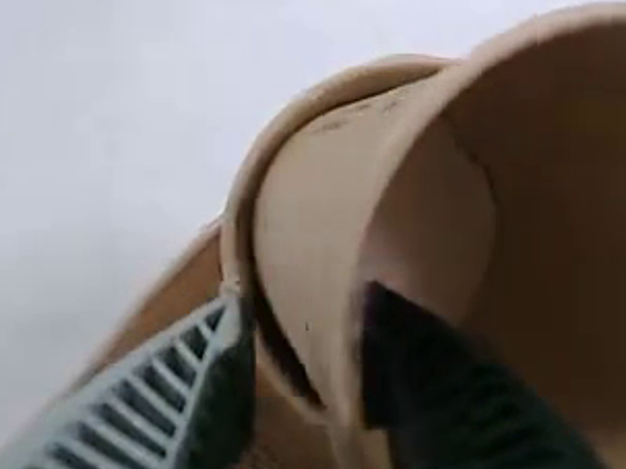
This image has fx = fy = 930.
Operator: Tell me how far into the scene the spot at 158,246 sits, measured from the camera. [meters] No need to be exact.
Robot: around 0.36 meters
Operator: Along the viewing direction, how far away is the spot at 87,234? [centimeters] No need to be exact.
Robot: around 36 centimeters
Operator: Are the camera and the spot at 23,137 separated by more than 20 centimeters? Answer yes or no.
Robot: yes
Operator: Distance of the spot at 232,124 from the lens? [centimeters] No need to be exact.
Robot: around 37 centimeters
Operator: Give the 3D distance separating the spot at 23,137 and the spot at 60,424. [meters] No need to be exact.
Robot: around 0.29 meters
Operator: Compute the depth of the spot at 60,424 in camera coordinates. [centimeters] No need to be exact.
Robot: around 10 centimeters
